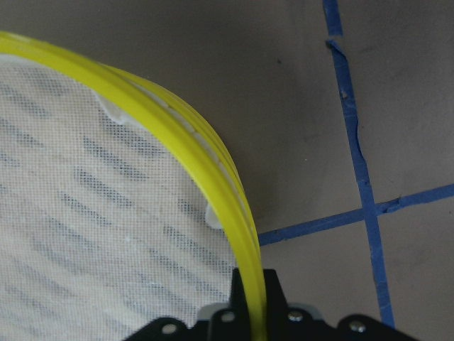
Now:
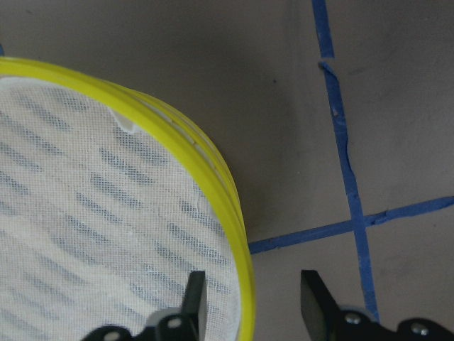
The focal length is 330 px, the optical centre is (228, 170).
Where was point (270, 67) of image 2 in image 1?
[274, 47]
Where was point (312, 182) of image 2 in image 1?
[320, 169]
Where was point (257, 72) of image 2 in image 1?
[260, 52]
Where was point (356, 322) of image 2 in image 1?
on the gripper
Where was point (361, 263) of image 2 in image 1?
[373, 254]
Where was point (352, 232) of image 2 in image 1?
[363, 221]
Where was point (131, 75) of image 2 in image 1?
[125, 58]
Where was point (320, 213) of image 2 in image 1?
[330, 202]
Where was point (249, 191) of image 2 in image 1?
[254, 180]
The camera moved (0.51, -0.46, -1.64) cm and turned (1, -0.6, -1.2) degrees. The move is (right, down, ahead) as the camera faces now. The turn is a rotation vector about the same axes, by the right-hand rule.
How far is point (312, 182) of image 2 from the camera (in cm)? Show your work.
In image 1: (320, 169)
Lens distortion: small
With the camera's turn undone = (320, 169) rotated by (-1, 0.6, 1.2) degrees = (324, 177)
Parallax in x = 324 - 312 = 12 px
Pixels from centre = 324 - 228 = 96 px
Depth = (focal length × move right - pixels from centre × move ahead) / parallax = (330 × 0.51 - 96 × (-1.64)) / 12 = (168.3 - (-157.44)) / 12 = 325.74 / 12 = 27.1 cm
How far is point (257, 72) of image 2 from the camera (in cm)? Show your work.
In image 1: (260, 52)
Lens distortion: small
With the camera's turn undone = (260, 52) rotated by (-1, 0.6, 1.2) degrees = (266, 59)
Parallax in y = 59 - 72 = -13 px
Pixels from centre = 59 - 170 = -111 px
Depth = (focal length × move down - pixels from centre × move ahead) / parallax = (330 × (-0.46) - (-111) × (-1.64)) / (-13) = (-151.8 - 182.04) / (-13) = -333.84 / (-13) = 25.7 cm
